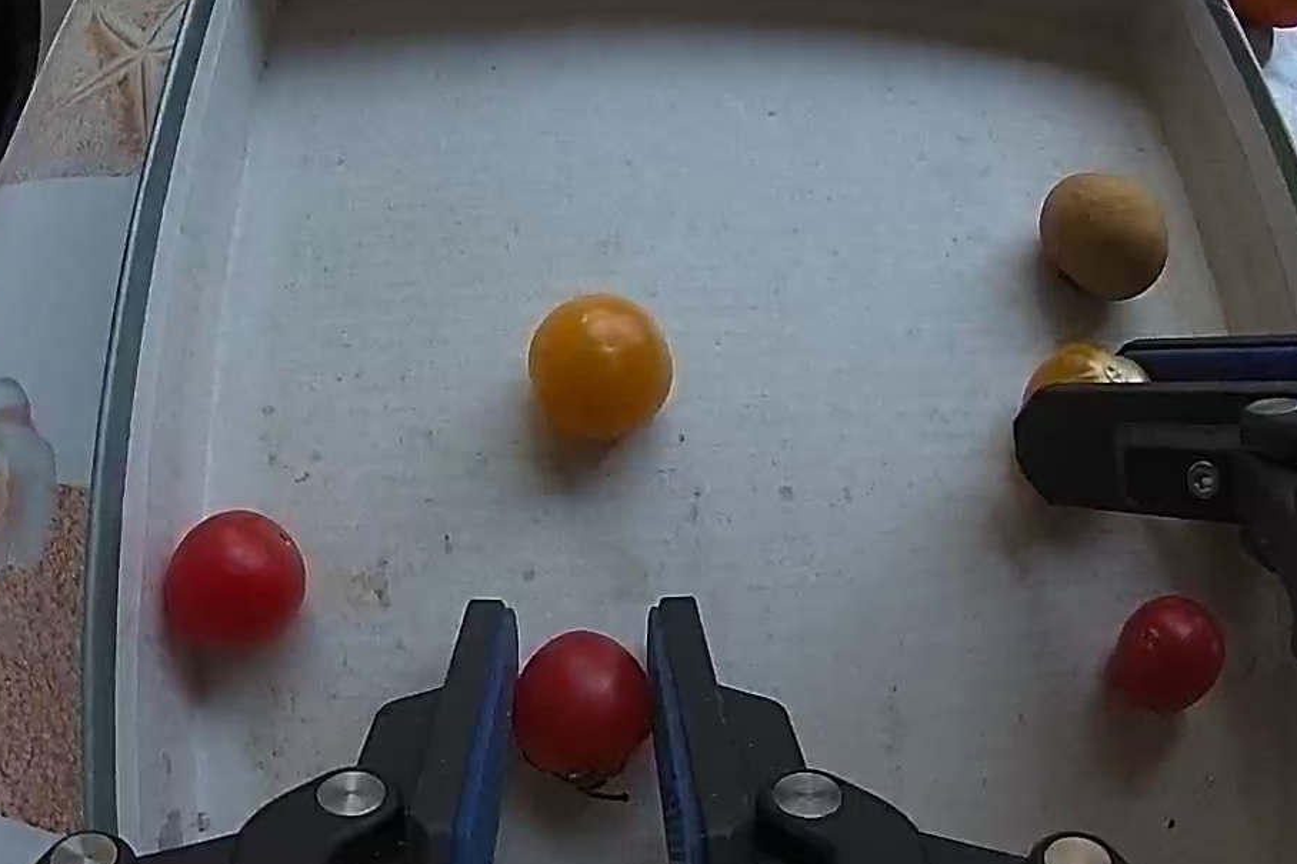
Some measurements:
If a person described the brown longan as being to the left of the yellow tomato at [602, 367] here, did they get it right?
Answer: No.
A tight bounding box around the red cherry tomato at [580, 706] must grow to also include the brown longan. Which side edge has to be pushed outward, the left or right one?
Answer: Right.
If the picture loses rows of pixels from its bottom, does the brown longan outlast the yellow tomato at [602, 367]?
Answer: Yes.
